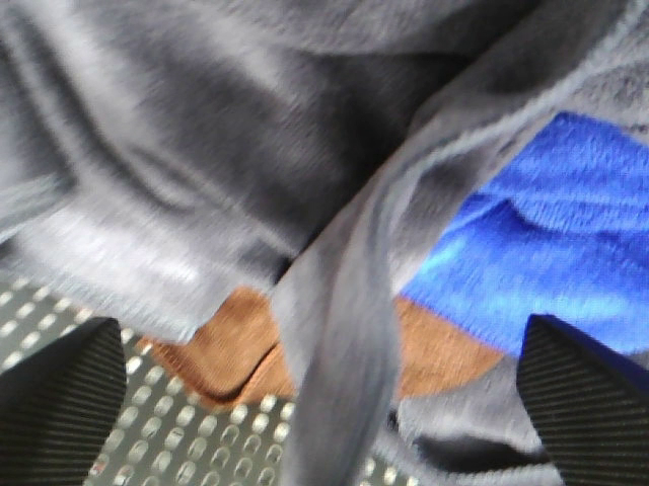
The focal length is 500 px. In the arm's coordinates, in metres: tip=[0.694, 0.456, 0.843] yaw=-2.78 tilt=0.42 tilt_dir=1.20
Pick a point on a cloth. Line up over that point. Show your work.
Cloth: at (551, 238)
Going straight down, the gripper lands at: (322, 352)
Error right in the picture ≈ 0.054 m
Error up in the picture ≈ 0.004 m
Picture right, in the arm's axes = (cos(yaw), sin(yaw)) = (cos(-2.78), sin(-2.78)) = (-0.935, -0.354)
Picture up, in the arm's axes = (-sin(yaw), cos(yaw)) = (0.354, -0.935)
Move = error right × picture right + error up × picture up = 0.054 × (-0.935, -0.354) + 0.004 × (0.354, -0.935) = (-0.049, -0.023) m
New position = tip + move = (0.694, 0.456) + (-0.049, -0.023) = (0.645, 0.433) m
Length of the move = √((-0.049)² + (-0.023)²) = 0.054 m
Lined up before the move (within 0.02 m)? 0.054 ≥ 0.02, so no
